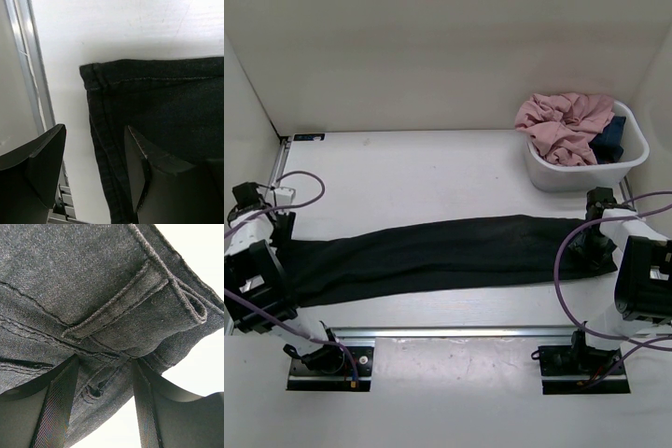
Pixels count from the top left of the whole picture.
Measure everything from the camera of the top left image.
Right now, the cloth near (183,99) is 82 mm from the gripper tips.
